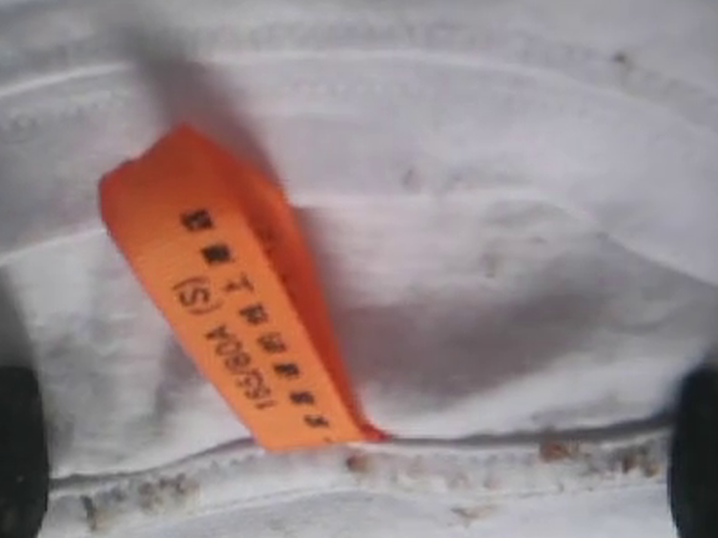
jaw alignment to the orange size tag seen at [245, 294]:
Left by 0.5 inches, up by 1.1 inches.
